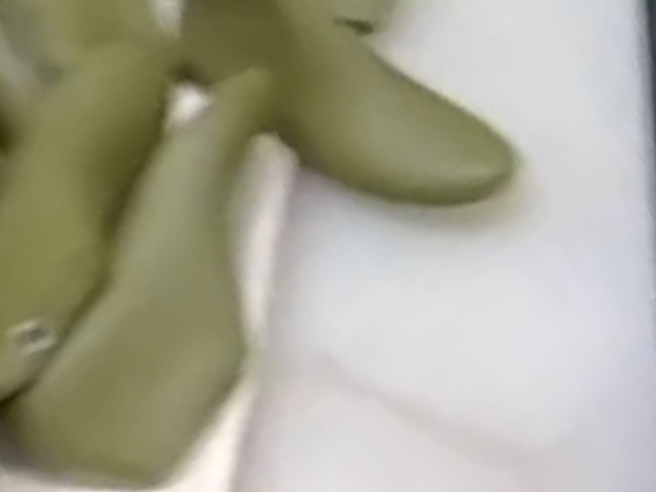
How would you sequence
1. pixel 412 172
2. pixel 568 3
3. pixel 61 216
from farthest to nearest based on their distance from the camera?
1. pixel 568 3
2. pixel 412 172
3. pixel 61 216

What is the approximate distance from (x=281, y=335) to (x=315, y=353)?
0.023 metres

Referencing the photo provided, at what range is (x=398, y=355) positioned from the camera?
772mm

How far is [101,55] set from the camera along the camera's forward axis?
35.05 inches

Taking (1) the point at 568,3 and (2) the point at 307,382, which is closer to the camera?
(2) the point at 307,382

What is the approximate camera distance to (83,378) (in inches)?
29.22

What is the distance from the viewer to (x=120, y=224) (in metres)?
0.769

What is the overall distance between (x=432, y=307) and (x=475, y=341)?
1.29 inches

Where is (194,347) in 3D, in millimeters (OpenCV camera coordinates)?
(-69, 54, 763)

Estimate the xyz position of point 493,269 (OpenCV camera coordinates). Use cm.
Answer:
(9.6, 1.4, 80.9)

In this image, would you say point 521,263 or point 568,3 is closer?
point 521,263

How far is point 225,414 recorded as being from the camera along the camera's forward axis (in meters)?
0.756

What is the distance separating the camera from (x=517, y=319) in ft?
2.575

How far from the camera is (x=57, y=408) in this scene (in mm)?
739

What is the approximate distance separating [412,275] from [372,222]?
0.158 feet

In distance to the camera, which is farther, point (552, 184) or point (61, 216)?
point (552, 184)

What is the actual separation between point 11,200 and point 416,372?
235 millimetres

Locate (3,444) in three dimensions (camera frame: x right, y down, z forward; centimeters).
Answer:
(-16.2, 10.0, 75.0)

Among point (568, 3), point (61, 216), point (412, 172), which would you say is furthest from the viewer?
point (568, 3)

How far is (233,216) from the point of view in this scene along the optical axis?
0.805m

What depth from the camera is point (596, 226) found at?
83.2cm

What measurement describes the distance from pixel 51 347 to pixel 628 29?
466 millimetres

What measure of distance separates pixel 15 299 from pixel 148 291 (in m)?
0.067
